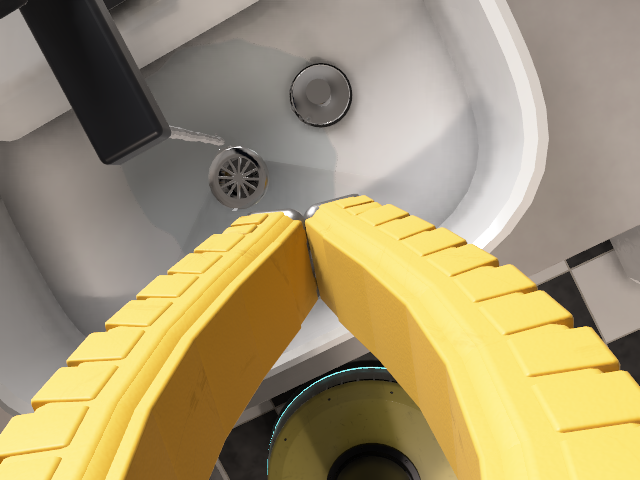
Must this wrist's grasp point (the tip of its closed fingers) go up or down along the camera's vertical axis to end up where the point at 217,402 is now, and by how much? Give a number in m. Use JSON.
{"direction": "down", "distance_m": 0.030}

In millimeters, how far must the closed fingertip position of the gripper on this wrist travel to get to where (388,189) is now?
348

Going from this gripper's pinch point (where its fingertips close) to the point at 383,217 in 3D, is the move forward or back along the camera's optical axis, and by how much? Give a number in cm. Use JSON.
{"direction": "back", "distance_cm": 2.8}

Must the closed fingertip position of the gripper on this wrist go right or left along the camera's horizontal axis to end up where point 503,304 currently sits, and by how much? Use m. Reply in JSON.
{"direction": "right", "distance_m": 0.033}

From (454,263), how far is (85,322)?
1.654 feet

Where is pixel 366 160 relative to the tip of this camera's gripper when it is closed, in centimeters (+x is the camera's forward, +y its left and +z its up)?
(33.8, -4.3, 7.2)

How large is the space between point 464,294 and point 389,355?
3.0 centimetres

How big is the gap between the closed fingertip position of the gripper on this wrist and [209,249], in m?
0.04

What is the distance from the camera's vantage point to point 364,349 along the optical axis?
552 millimetres

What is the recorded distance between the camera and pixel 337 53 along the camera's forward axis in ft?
1.64

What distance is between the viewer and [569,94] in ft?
1.67

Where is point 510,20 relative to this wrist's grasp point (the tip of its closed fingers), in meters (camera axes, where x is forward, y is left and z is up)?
(0.208, -0.126, 0.145)

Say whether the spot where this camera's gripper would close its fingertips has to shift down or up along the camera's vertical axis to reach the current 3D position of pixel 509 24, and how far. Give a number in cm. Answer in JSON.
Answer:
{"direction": "up", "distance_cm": 14.2}

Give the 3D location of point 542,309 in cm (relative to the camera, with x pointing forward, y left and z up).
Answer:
(9.4, -3.6, -1.1)

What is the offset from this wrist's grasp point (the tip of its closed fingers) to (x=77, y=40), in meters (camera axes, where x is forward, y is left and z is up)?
(0.128, 0.121, 0.105)

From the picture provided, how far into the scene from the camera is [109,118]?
299mm

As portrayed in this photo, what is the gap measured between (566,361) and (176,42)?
0.46m

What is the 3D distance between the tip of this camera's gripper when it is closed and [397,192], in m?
0.35

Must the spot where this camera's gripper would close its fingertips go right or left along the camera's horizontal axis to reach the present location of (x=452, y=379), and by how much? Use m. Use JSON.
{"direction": "right", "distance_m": 0.022}

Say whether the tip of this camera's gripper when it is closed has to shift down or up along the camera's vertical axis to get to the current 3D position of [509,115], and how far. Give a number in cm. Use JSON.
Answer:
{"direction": "up", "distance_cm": 9.2}
